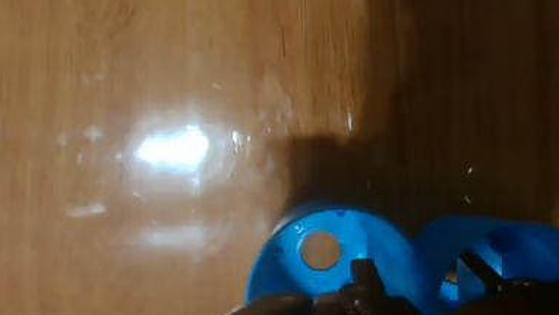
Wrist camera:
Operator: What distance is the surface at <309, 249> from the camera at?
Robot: About 36.3 centimeters.
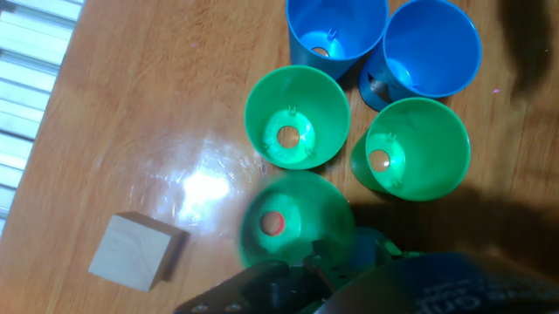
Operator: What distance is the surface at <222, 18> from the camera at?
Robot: About 38.1 centimeters.
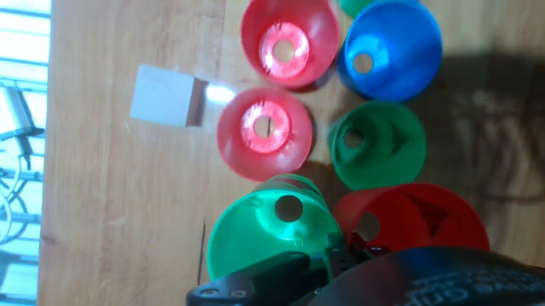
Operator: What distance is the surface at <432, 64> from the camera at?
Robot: About 31.1 centimeters.
